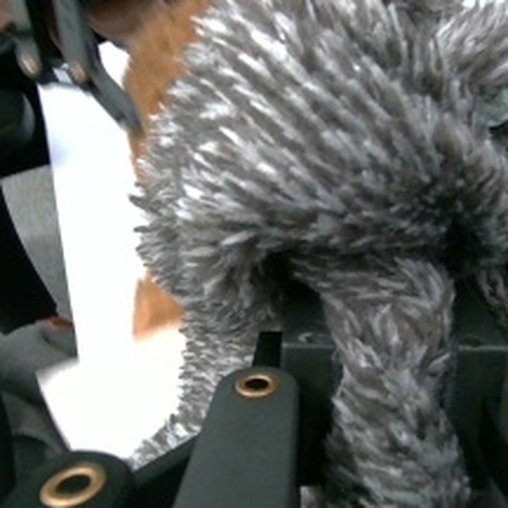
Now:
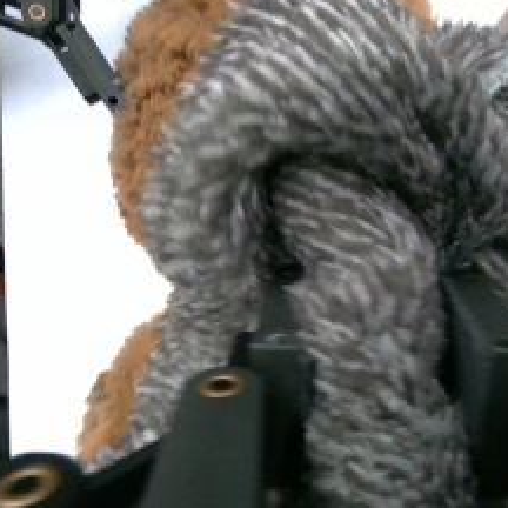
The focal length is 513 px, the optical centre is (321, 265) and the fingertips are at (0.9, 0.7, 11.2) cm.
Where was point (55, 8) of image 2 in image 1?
[87, 66]
